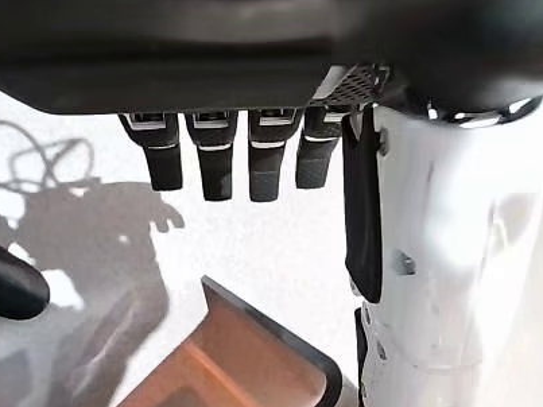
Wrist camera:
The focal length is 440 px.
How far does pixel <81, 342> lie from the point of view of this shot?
Approx. 47.7 cm

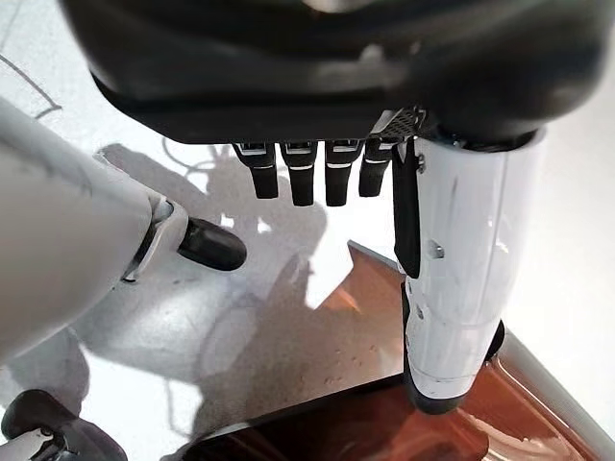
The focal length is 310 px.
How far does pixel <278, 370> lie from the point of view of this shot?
Approx. 50.6 cm

